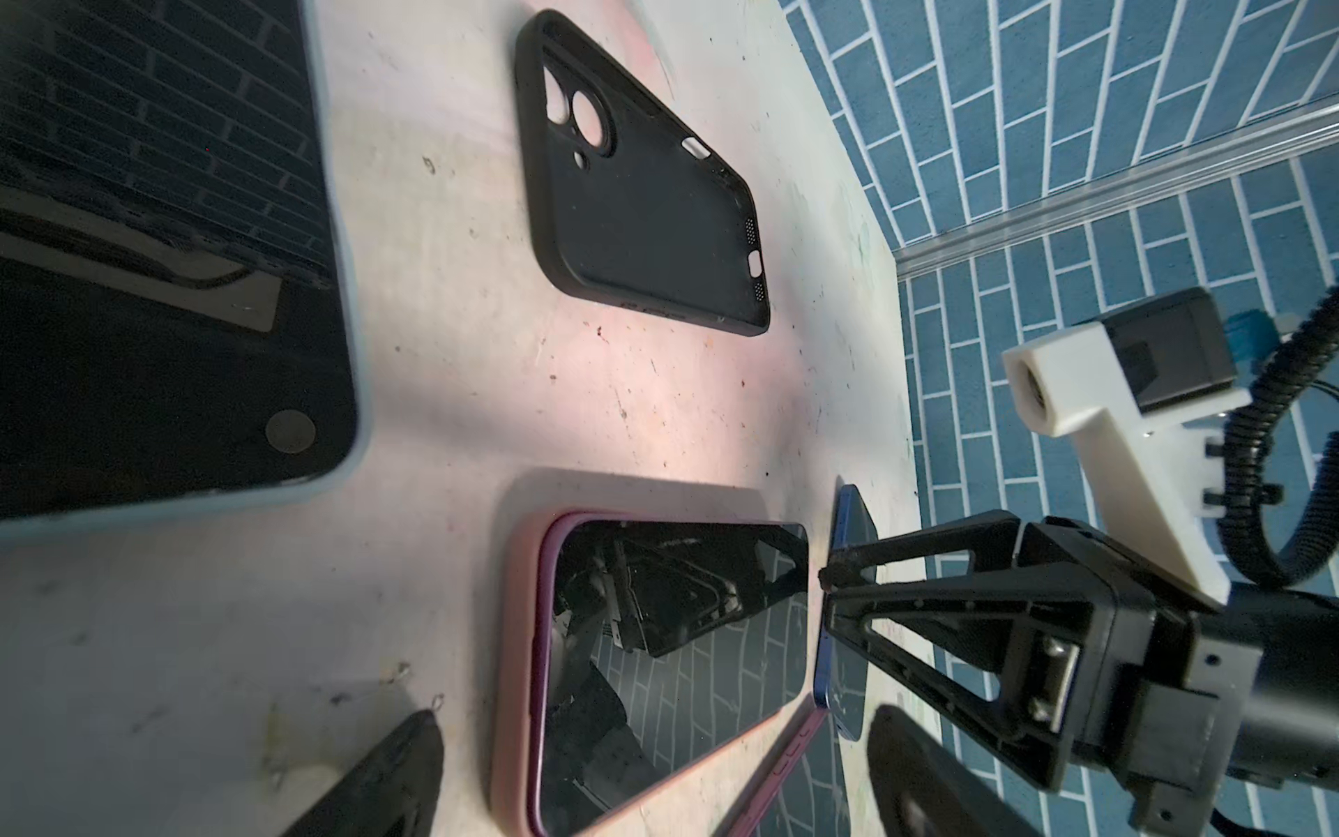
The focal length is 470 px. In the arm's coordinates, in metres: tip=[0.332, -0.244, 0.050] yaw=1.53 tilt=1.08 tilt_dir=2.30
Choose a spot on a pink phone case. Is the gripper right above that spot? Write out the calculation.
Pink phone case: at (515, 652)
Spot straight below the gripper: (559, 707)
Offset right in the image: about -0.007 m
Offset up in the image: about 0.012 m
Image right, in the arm's axes = (cos(yaw), sin(yaw)) = (cos(1.53), sin(1.53)) = (0.041, 0.999)
Image up, in the arm's axes = (-sin(yaw), cos(yaw)) = (-0.999, 0.041)
Move = offset right * image right + offset up * image up = -0.007 * (0.041, 0.999) + 0.012 * (-0.999, 0.041) = (-0.012, -0.007) m
Target = tip + move = (0.332, -0.244) + (-0.012, -0.007) = (0.320, -0.251) m
Distance to move = sqrt((-0.012)^2 + (-0.007)^2) = 0.014 m
Lined up (within 0.02 m)? 0.014 < 0.02, so yes
